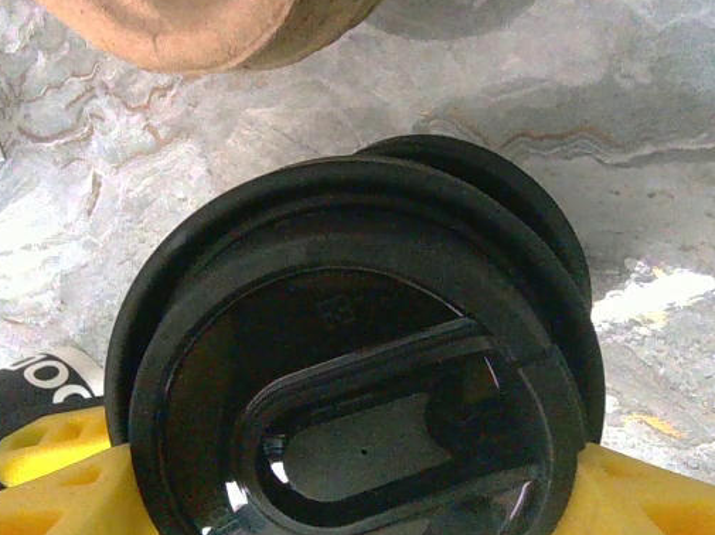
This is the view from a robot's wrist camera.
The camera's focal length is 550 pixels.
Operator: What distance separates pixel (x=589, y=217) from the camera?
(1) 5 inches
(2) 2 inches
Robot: 1
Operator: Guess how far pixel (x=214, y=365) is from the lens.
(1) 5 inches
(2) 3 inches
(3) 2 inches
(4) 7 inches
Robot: 2
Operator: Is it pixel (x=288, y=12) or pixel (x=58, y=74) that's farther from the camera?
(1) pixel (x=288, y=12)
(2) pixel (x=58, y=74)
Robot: 2
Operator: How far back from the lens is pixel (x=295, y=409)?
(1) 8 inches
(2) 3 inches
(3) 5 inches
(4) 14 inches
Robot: 2
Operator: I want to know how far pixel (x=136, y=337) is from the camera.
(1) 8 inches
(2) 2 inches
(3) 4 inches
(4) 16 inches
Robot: 3
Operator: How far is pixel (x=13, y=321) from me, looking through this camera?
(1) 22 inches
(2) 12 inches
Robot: 2
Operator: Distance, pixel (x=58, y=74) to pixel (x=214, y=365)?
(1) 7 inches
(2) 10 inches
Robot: 1
